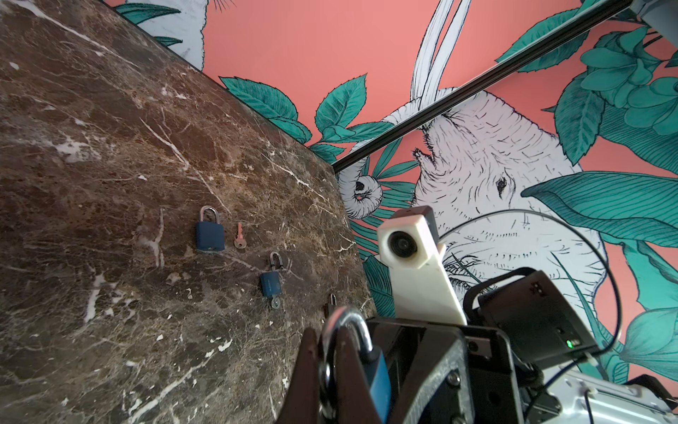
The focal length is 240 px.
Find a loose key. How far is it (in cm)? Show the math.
Position in the image: (238, 237)
Endpoints: (240, 222), (240, 249)
Apparent size = 249 - 222 = 27 px
Physical size ≈ 4.3 cm
Distance from the camera = focal length · physical size / apparent size = 240 · 4.3 / 27 = 38.2 cm
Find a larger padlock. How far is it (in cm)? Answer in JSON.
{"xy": [209, 233], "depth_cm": 33.2}
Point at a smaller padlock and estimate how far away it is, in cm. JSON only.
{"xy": [271, 284], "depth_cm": 39.2}
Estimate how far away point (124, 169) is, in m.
0.28
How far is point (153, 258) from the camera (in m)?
0.27
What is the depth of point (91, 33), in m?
0.31
